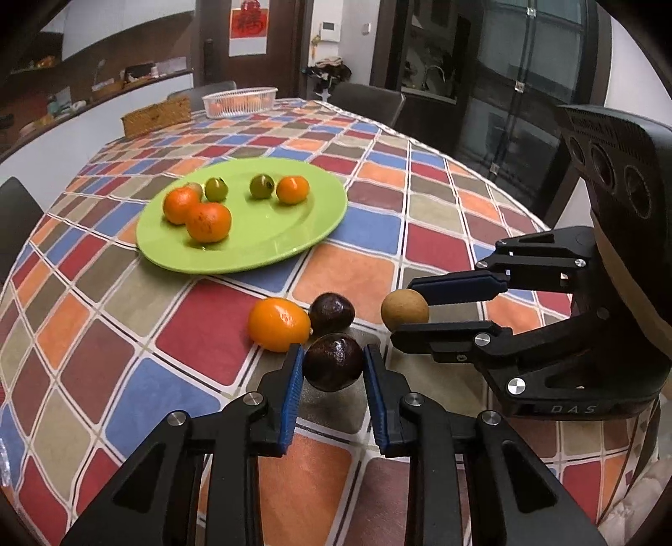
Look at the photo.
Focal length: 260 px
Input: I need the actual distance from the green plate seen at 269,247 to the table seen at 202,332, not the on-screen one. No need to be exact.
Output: 0.08 meters.
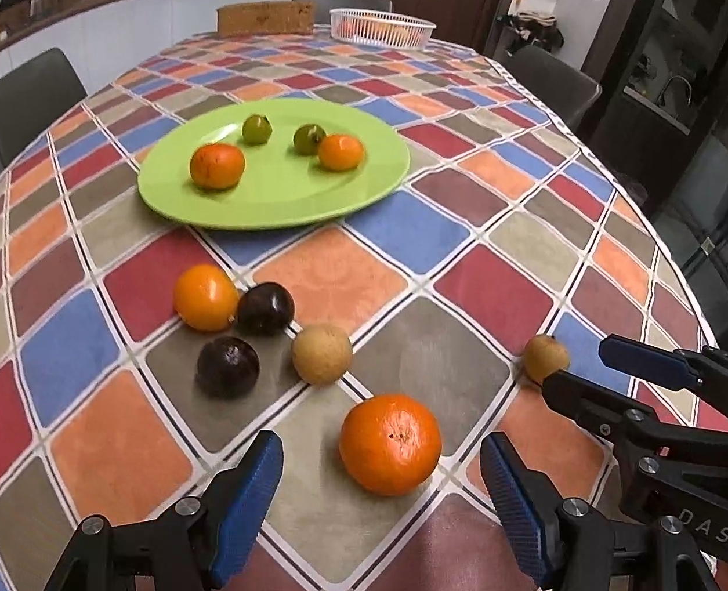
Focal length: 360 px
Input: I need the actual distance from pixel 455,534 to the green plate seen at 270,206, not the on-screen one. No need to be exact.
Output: 0.21 meters.
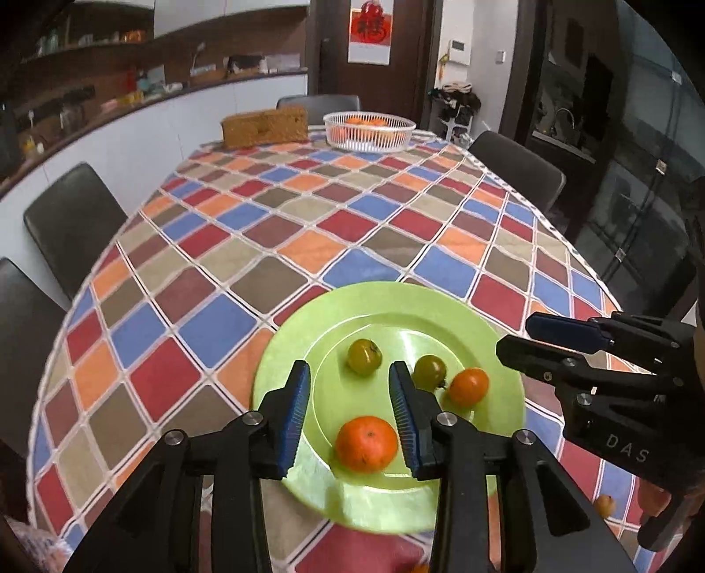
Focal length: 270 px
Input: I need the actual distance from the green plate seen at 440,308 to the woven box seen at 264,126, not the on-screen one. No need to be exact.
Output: 0.71 meters.
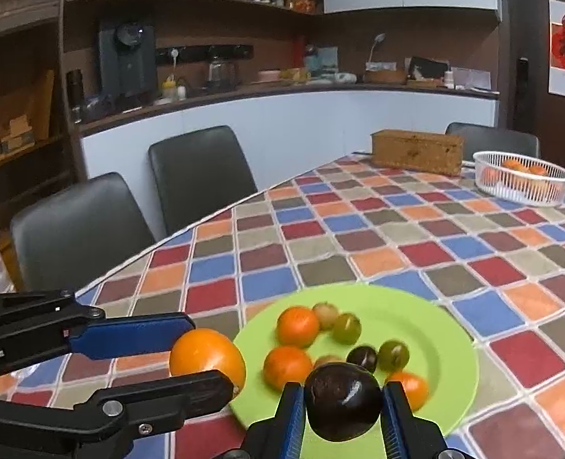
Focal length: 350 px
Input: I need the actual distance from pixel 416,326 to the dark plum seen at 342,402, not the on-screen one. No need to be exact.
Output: 0.24 meters.
